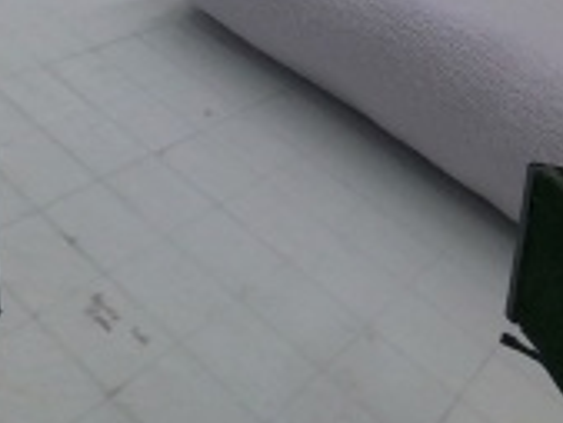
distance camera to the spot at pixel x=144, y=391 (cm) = 14
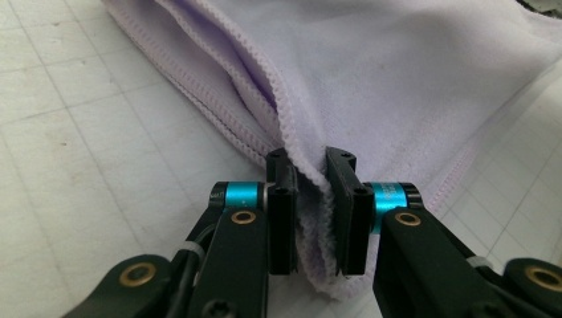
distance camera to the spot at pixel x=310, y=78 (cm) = 14
